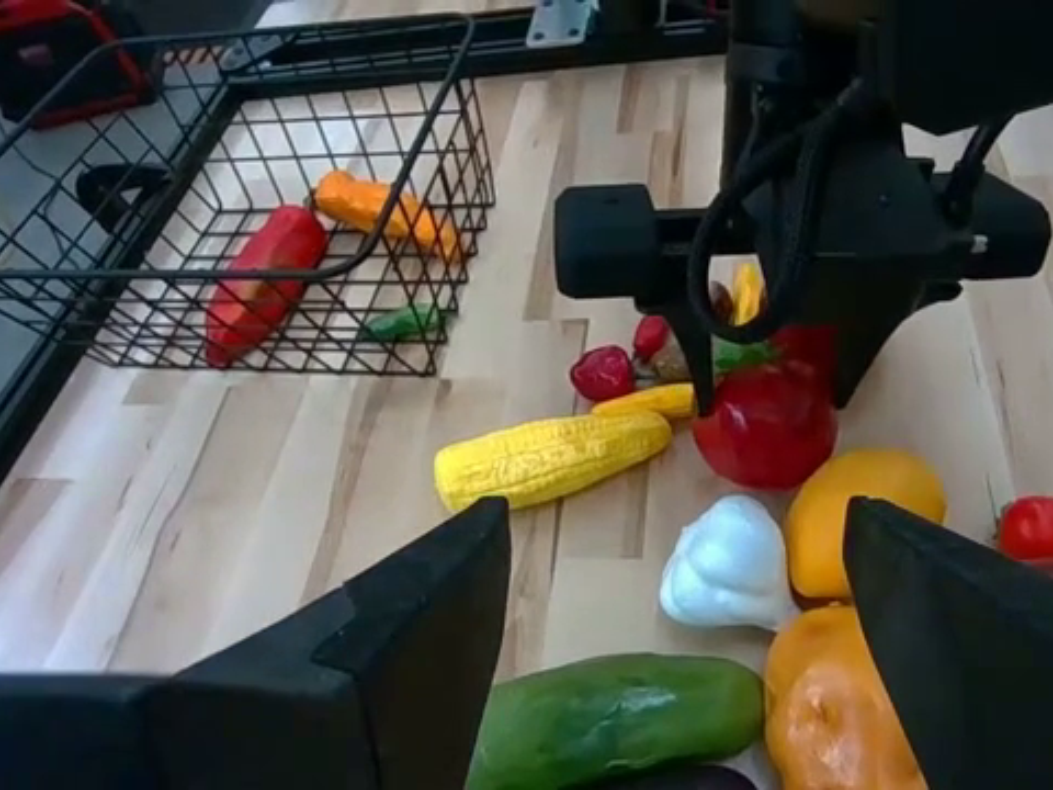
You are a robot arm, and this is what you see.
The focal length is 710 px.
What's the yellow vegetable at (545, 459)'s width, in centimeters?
Around 3.8 centimeters, I'd say.
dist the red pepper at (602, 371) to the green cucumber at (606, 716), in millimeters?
My estimate is 178 millimeters.
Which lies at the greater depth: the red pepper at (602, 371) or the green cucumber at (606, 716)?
I'd go with the red pepper.
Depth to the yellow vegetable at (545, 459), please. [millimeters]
It's about 350 millimeters away.
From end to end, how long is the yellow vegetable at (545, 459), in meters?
I'd put the yellow vegetable at (545, 459) at 0.119 meters.
